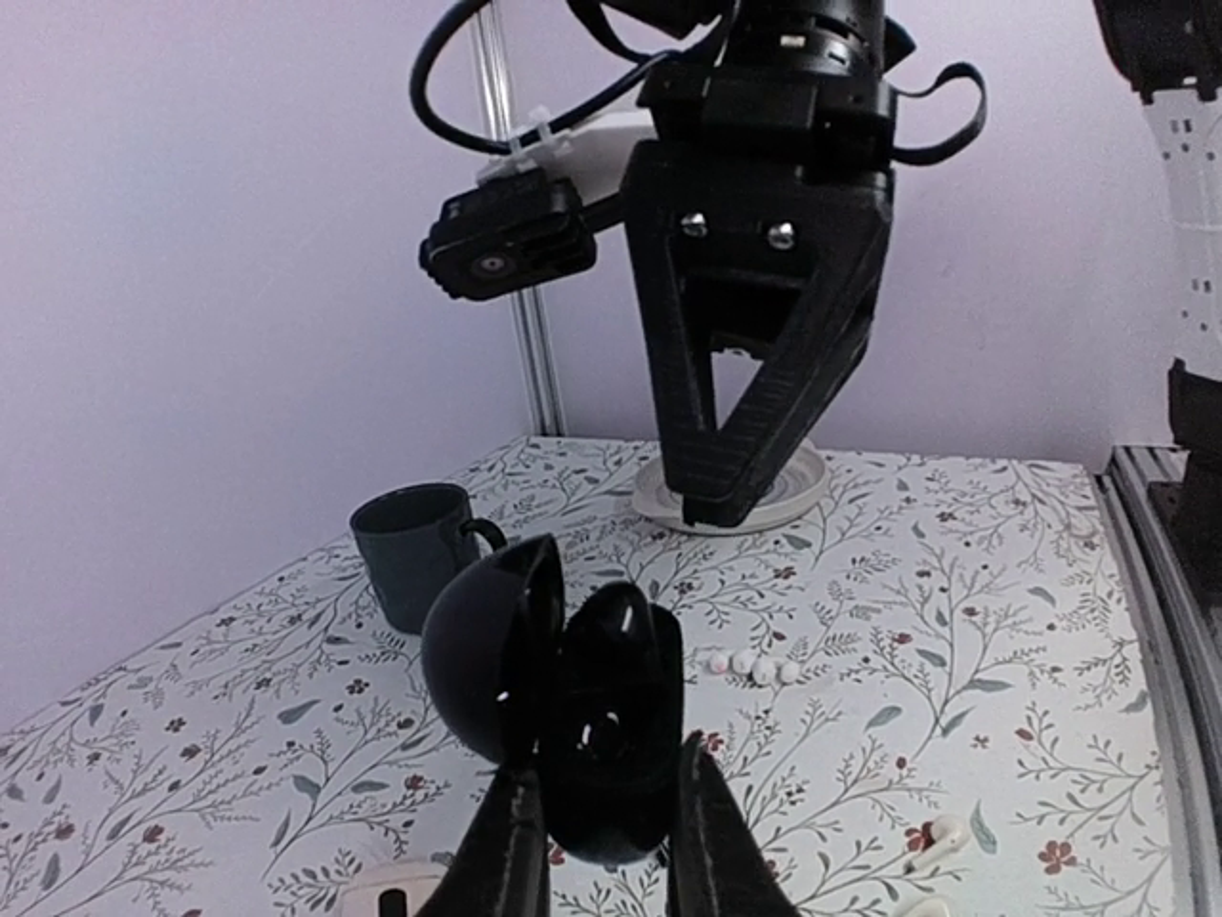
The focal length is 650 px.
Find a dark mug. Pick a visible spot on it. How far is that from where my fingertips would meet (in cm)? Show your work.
Where the fingertips would meet: at (607, 780), depth ≈ 9.4 cm
Dark mug: at (413, 533), depth ≈ 41.9 cm
Ahead = object depth - fingertip depth = 41.9 - 9.4 = 32.5 cm
Right of the fingertips ≈ -12.8 cm
Down from the fingertips ≈ 0.4 cm
Straight-line distance = √(ahead² + right² + down²) = √(32.5² + (-12.8)² + 0.4²) = 34.9 cm
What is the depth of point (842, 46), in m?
0.16
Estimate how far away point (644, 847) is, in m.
0.08
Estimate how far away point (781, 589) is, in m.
0.44
